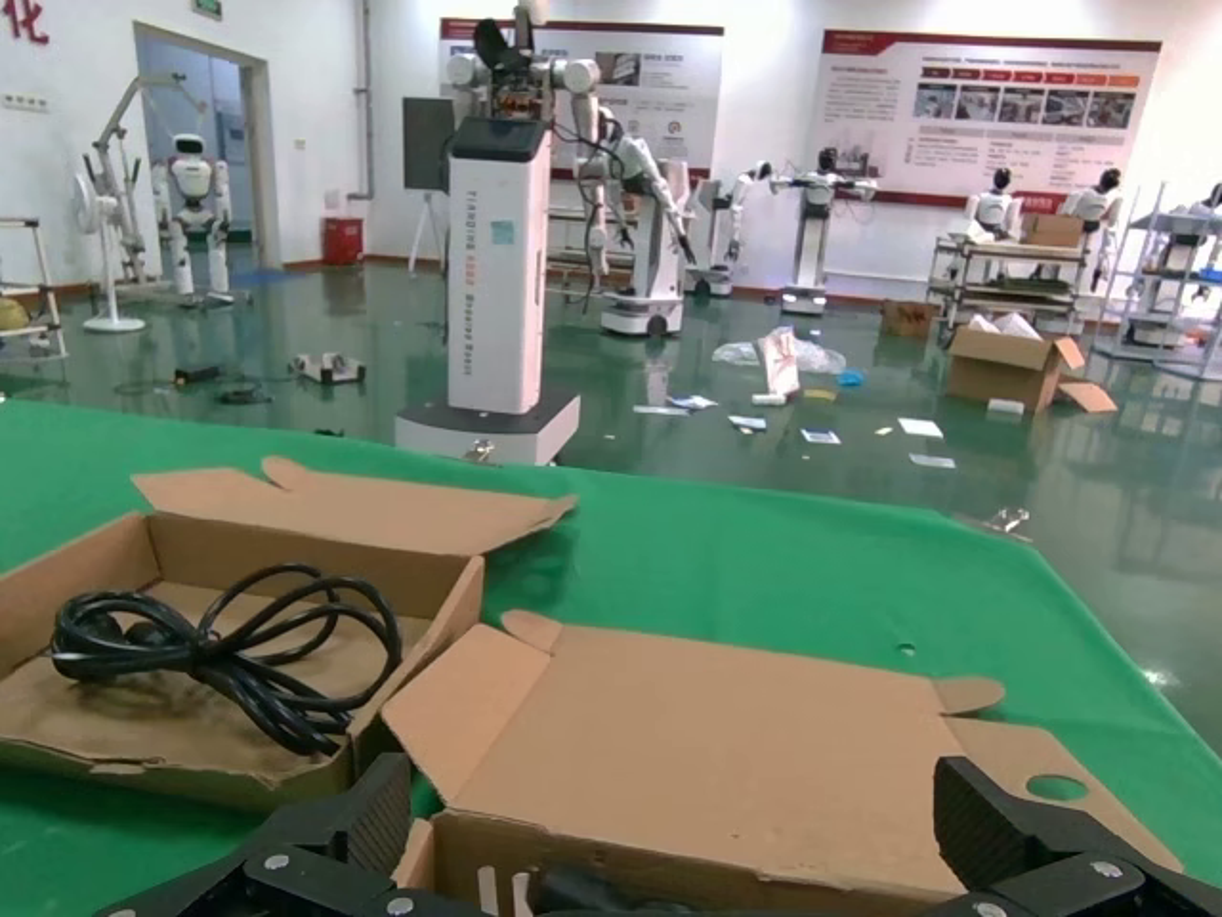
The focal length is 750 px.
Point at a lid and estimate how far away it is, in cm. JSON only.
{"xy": [346, 507], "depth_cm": 65.0}
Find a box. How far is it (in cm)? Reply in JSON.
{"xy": [159, 734], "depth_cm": 38.7}
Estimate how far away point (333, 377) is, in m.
4.006
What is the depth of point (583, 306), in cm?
603.9
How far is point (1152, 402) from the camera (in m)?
4.678
